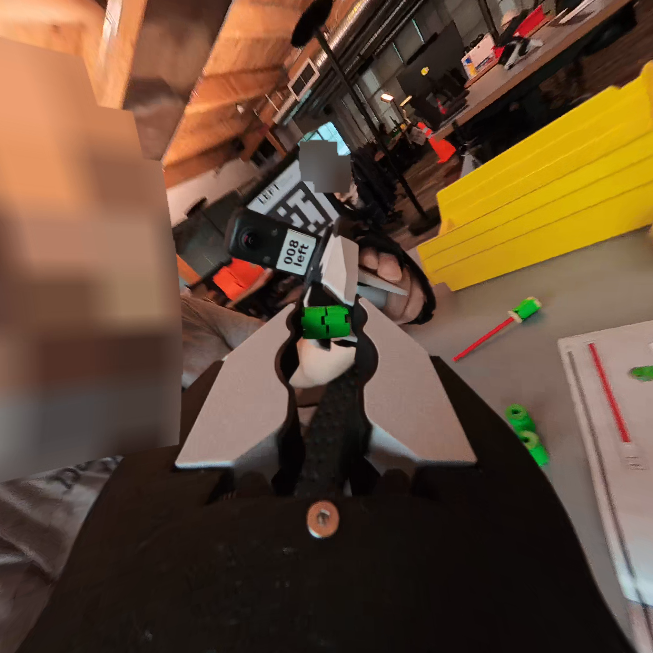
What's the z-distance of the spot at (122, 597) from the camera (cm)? 4.2 centimetres
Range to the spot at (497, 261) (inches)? 15.0 inches
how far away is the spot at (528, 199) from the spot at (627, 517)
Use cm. 30.3 centimetres
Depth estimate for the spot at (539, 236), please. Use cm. 33.9 centimetres
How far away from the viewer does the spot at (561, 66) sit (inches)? 42.5 inches
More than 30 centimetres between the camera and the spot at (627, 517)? No
